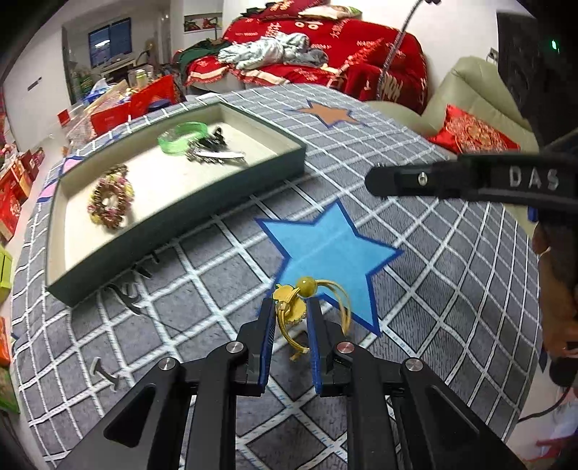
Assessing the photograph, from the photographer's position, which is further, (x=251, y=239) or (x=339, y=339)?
(x=251, y=239)

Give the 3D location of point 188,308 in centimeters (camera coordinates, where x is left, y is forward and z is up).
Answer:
(6.2, 12.0, -3.7)

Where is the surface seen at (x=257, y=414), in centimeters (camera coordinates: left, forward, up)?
(1.7, 9.0, -8.5)

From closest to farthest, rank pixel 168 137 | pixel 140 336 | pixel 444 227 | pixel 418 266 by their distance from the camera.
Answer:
pixel 140 336
pixel 418 266
pixel 444 227
pixel 168 137

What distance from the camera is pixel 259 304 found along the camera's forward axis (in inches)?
5.02

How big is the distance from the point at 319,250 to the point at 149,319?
12.3 cm

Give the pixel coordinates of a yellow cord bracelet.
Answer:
(299,307)

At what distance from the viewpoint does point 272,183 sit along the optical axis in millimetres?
173

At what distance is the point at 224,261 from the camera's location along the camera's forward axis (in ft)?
0.466

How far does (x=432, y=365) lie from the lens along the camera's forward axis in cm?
10.9

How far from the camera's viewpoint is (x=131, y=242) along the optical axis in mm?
110

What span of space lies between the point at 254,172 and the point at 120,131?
0.342 metres

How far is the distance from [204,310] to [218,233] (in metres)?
0.058

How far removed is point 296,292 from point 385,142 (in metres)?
0.275

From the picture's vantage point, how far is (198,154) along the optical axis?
0.668 feet

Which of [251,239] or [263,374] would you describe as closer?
[263,374]

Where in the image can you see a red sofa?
[338, 53]

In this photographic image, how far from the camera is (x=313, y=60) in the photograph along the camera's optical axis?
117.1cm

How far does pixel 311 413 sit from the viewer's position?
93 mm

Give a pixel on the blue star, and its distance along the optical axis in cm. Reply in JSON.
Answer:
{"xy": [328, 246], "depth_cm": 15.8}
